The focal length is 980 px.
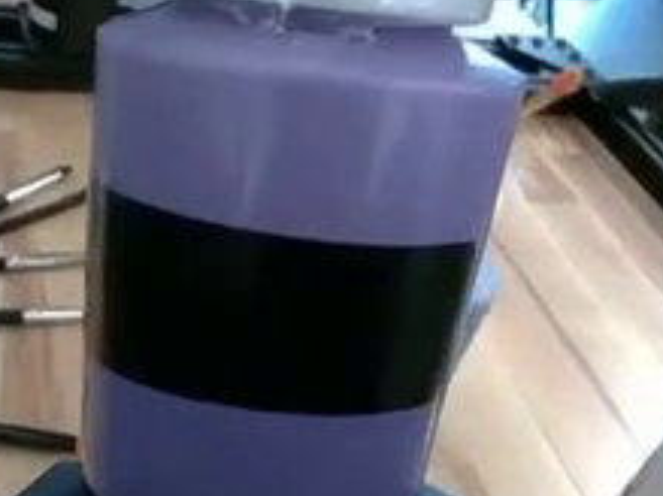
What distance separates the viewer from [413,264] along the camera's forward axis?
7.6 centimetres

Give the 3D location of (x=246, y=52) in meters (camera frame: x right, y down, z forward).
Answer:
(-0.006, -0.014, 0.070)

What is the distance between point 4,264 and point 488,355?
0.795 ft

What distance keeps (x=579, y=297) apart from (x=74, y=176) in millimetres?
283

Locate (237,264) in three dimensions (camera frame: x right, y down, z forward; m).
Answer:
(-0.007, 0.001, 0.073)

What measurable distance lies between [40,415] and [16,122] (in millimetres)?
226

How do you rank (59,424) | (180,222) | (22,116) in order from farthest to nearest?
(22,116) → (59,424) → (180,222)

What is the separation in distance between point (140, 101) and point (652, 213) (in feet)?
2.064

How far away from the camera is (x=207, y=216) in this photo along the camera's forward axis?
0.238 feet

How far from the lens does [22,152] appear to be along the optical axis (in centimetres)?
53.4

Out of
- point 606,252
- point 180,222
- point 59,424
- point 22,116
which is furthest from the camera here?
point 606,252

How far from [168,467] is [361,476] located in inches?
0.62

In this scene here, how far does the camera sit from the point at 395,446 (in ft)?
0.267

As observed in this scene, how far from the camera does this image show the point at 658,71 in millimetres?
3125

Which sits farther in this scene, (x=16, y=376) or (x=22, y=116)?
(x=22, y=116)

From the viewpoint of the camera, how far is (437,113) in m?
0.072

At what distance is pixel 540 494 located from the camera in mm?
443

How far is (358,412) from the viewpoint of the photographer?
78mm

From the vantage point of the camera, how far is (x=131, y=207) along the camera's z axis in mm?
76

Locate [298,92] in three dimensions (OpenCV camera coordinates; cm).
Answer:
(-0.3, -1.1, 7.0)

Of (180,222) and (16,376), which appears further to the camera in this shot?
(16,376)

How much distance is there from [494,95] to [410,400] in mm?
24
